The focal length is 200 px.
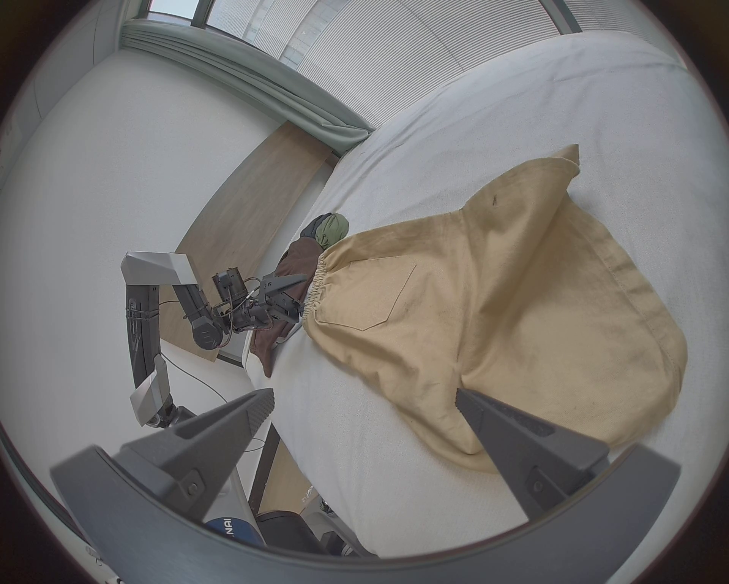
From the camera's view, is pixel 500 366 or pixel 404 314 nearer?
pixel 500 366

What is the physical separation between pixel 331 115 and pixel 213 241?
3.300ft

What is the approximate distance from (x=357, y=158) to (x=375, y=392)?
101.3 cm

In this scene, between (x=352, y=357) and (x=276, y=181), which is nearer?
(x=352, y=357)

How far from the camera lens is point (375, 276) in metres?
0.276

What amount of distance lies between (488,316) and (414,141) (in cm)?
56.3

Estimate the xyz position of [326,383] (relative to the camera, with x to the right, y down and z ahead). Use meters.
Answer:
(-0.057, 0.139, 0.283)

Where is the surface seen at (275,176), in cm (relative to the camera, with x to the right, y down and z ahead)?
(-51.6, -67.5, 99.0)

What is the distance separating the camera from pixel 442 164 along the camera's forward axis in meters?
0.314

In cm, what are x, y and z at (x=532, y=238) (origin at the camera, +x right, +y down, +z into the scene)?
(12.4, -4.0, 11.5)

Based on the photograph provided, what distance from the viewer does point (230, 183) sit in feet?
2.761

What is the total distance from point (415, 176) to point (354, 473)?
500mm

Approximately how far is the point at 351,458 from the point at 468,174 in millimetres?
418

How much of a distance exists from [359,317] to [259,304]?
203 millimetres

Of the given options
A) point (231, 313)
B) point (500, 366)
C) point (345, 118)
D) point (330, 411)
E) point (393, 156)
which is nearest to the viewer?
point (500, 366)

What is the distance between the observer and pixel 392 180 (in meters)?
0.436

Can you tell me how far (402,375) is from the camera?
0.163 metres

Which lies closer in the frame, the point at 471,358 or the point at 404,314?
the point at 471,358

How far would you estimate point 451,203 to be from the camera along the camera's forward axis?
252mm

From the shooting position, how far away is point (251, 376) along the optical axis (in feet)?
2.012

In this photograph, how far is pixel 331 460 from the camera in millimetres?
205

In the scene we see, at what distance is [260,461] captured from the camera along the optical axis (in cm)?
92.2

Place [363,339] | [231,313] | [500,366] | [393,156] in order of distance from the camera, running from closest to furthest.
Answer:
[500,366]
[363,339]
[231,313]
[393,156]
